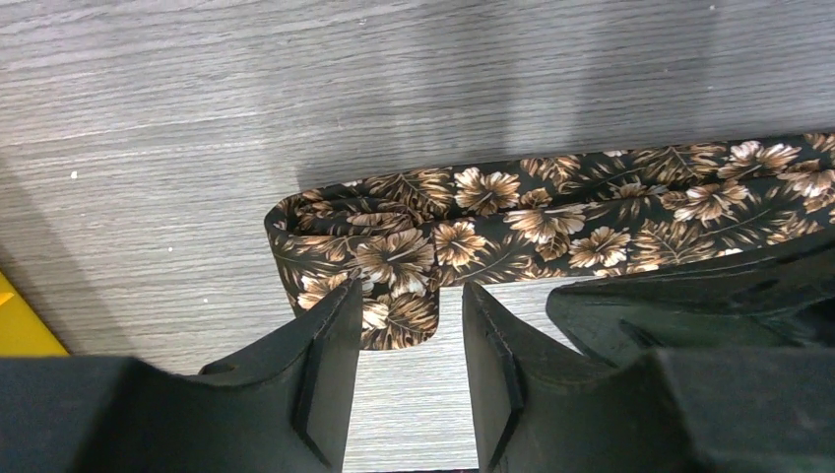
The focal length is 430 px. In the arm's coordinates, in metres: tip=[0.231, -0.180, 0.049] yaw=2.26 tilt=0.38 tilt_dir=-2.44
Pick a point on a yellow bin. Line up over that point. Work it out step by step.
Yellow bin: pixel (27, 339)
Where the gripper would land: (410, 290)
Error right in the picture: about -0.179 m
Error up in the picture: about -0.048 m
Picture right, in the arm's axes = (cos(yaw), sin(yaw)) = (cos(2.26), sin(2.26)) = (-0.636, 0.772)
Picture up, in the arm's axes = (-sin(yaw), cos(yaw)) = (-0.772, -0.636)
Move = error right * picture right + error up * picture up = -0.179 * (-0.636, 0.772) + (-0.048) * (-0.772, -0.636) = (0.151, -0.108) m
New position = tip + move = (0.231, -0.180) + (0.151, -0.108) = (0.382, -0.288) m
Distance to move = sqrt(0.151^2 + (-0.108)^2) = 0.186 m
Lined up before moving (within 0.02 m)? 0.186 >= 0.02, so no
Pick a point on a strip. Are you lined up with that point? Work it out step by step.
Strip: pixel (630, 211)
Where the gripper would land: (410, 290)
Error right in the picture: about 0.083 m
Error up in the picture: about 0.019 m
Picture right, in the arm's axes = (cos(yaw), sin(yaw)) = (cos(2.26), sin(2.26)) = (-0.636, 0.772)
Picture up, in the arm's axes = (-sin(yaw), cos(yaw)) = (-0.772, -0.636)
Move = error right * picture right + error up * picture up = 0.083 * (-0.636, 0.772) + 0.019 * (-0.772, -0.636) = (-0.067, 0.052) m
New position = tip + move = (0.231, -0.180) + (-0.067, 0.052) = (0.164, -0.128) m
Distance to move = sqrt((-0.067)^2 + 0.052^2) = 0.085 m
Lined up (within 0.02 m)? 0.085 >= 0.02, so no
